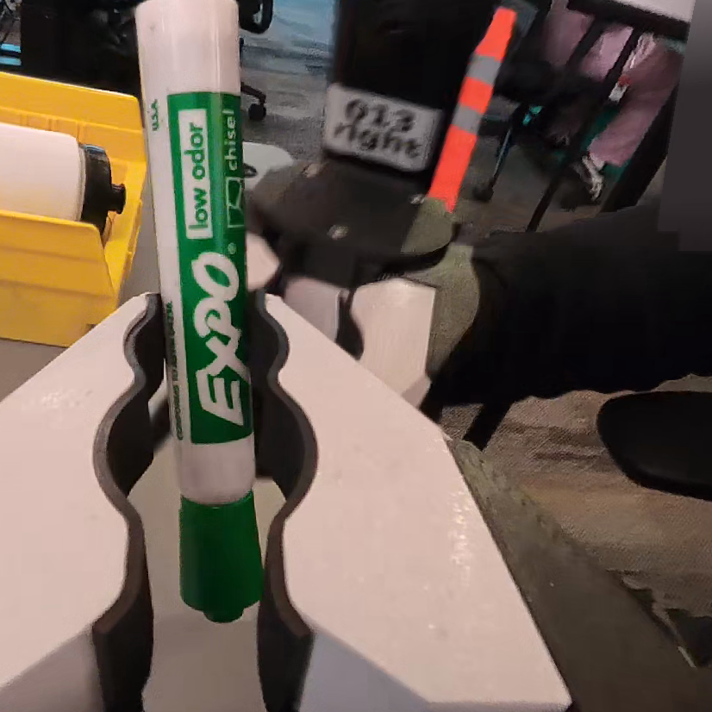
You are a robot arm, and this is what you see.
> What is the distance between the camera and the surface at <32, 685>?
59 millimetres
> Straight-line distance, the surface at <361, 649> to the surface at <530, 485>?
1570 millimetres
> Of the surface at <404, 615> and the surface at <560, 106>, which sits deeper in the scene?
The surface at <560, 106>
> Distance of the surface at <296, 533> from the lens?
80 millimetres
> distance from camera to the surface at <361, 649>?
68 millimetres
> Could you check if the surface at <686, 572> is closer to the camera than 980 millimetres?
No
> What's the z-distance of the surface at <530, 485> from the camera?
1580 millimetres
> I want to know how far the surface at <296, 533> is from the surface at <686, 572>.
1601 millimetres
